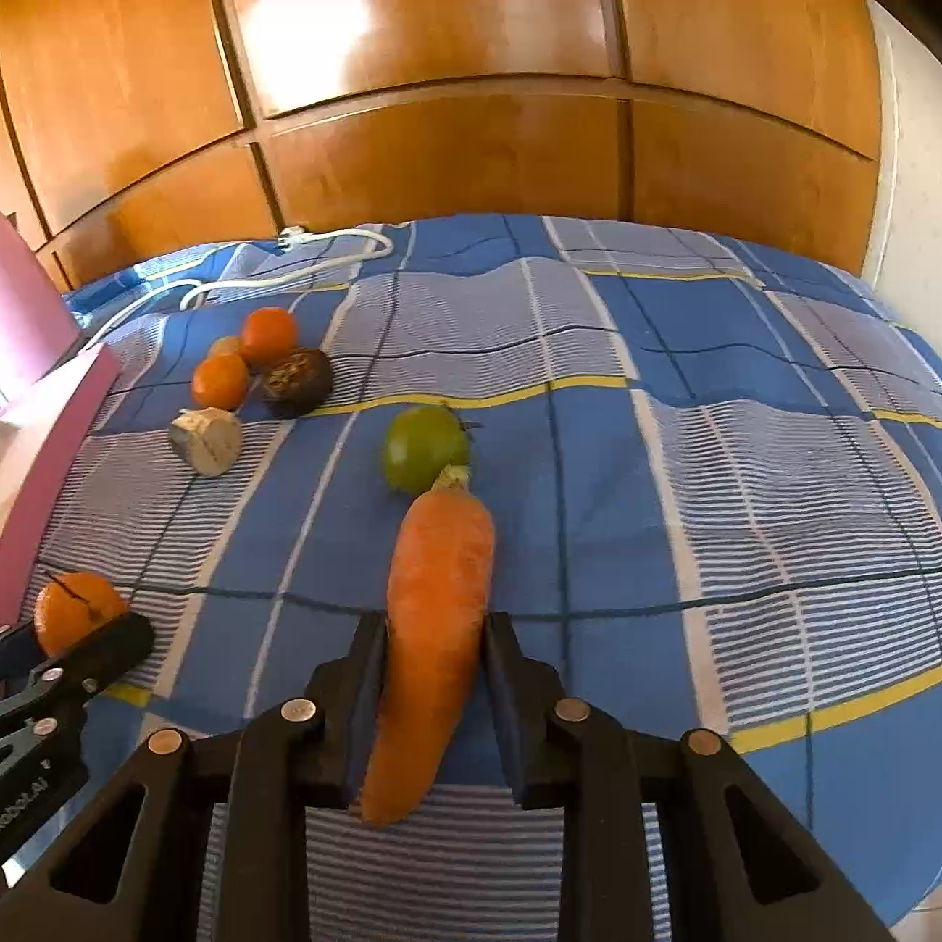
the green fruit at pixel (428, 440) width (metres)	0.033
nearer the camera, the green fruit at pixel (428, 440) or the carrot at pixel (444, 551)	carrot
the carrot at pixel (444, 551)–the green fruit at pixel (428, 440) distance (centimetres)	4.9
